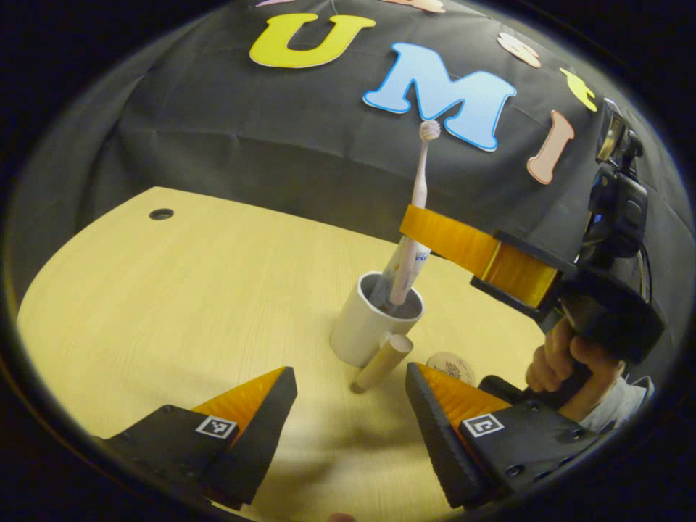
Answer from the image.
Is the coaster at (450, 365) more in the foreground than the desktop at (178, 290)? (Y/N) N
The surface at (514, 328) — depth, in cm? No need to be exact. 46 centimeters
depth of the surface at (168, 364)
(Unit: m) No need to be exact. 0.16 meters
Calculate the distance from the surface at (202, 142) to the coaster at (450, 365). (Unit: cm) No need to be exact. 79 centimeters
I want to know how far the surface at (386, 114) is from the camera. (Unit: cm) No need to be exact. 46 centimeters
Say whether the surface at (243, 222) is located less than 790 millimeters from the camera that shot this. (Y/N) Y
